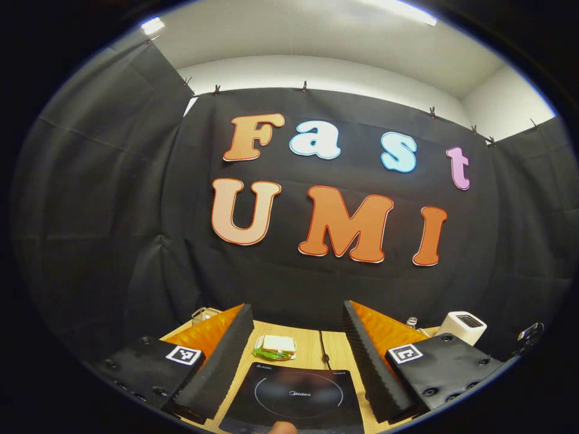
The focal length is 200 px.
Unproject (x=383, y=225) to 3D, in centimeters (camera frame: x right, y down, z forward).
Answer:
(38.9, 3.8, 73.4)

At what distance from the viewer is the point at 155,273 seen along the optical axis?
27.88 inches

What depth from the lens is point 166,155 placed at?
0.841m

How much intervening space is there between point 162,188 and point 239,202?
43.3cm

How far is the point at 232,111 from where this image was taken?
2.994 feet

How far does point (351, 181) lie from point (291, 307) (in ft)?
2.264

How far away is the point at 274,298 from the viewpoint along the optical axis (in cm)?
80.5

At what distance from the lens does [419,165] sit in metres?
0.728

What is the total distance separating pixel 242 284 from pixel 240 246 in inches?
8.17

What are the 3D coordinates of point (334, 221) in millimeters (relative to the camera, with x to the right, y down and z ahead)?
(182, 21, 764)

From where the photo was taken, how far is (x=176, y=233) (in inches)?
32.69

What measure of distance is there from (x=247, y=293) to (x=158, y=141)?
98.6 centimetres

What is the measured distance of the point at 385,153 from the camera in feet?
2.515

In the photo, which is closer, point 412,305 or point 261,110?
point 412,305

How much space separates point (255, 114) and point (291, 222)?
68.5 cm

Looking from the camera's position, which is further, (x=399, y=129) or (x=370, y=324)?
(x=399, y=129)

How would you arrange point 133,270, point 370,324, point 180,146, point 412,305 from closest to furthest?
1. point 370,324
2. point 133,270
3. point 412,305
4. point 180,146

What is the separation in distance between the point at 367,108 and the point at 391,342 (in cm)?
109.5

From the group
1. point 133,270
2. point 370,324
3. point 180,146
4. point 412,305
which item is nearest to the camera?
point 370,324

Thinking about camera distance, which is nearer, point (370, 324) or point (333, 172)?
point (370, 324)

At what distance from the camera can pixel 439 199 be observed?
699mm

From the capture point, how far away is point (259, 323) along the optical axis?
0.724 meters

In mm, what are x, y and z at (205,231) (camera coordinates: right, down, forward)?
(-395, 79, 849)
